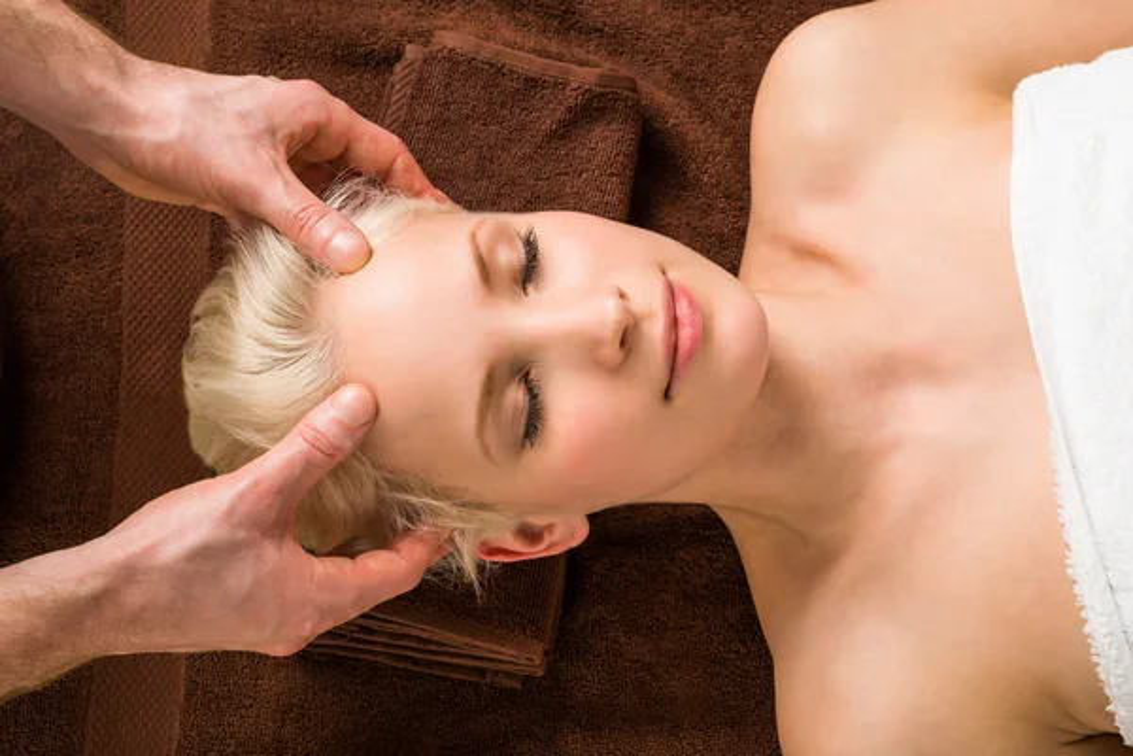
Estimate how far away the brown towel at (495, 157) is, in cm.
117.2
